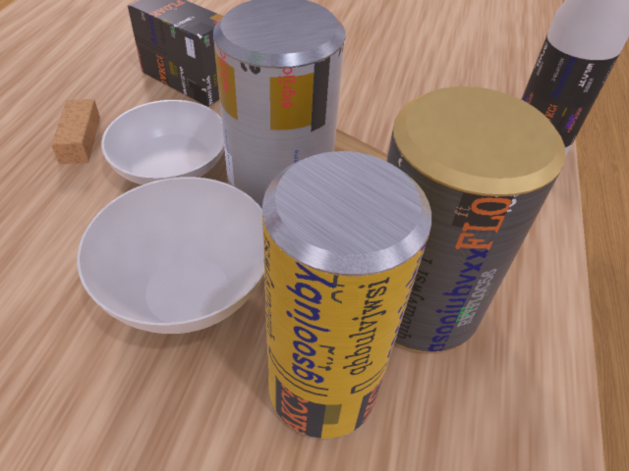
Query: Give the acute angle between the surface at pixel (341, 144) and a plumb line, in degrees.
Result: 90°
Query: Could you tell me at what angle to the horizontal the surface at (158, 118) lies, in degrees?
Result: 56°
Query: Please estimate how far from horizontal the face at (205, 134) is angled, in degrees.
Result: 45°
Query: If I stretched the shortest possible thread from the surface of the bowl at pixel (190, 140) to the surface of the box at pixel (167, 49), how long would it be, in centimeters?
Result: 3.1 centimetres
